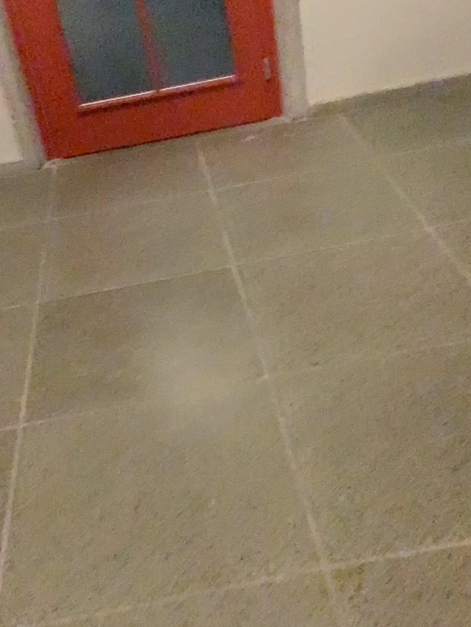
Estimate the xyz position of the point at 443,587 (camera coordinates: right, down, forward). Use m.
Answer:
(0.41, 0.54, 1.61)

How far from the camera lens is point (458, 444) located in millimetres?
1947

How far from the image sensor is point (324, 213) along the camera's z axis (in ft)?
10.1

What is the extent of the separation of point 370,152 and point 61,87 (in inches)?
56.7

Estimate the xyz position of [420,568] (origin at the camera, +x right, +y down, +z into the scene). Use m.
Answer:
(0.37, 0.51, 1.66)

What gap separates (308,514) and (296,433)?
28 cm

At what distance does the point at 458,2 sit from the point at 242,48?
1.01 metres

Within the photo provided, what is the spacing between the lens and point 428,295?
251cm

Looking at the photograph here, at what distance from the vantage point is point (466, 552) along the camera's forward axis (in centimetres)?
167

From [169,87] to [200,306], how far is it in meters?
1.64

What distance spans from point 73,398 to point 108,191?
4.87 ft

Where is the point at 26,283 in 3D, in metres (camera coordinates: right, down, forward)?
(-0.75, -0.11, 2.91)

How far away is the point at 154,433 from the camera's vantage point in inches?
83.4

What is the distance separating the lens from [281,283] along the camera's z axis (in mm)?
2674

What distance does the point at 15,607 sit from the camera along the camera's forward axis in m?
1.70

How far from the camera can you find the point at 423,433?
2.00 metres

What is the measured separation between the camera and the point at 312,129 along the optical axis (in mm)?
3811

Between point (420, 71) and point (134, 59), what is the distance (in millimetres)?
1359
